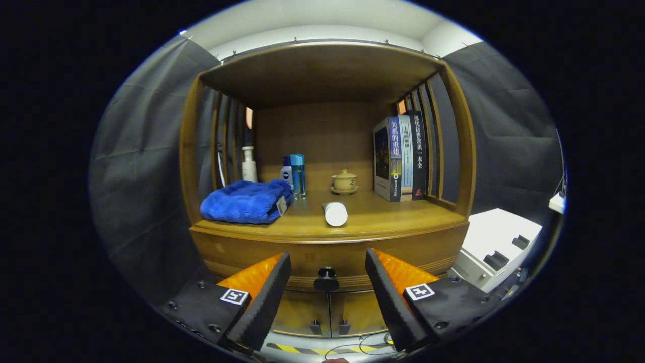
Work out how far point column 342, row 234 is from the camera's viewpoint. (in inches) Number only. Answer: 9.6
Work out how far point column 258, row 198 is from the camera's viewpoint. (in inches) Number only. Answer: 11.3
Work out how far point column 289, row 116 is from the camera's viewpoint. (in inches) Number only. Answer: 21.8
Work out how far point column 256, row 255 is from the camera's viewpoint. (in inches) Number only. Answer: 9.6
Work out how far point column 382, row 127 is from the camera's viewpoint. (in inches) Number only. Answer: 16.9
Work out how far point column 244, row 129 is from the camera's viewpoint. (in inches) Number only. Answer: 19.0
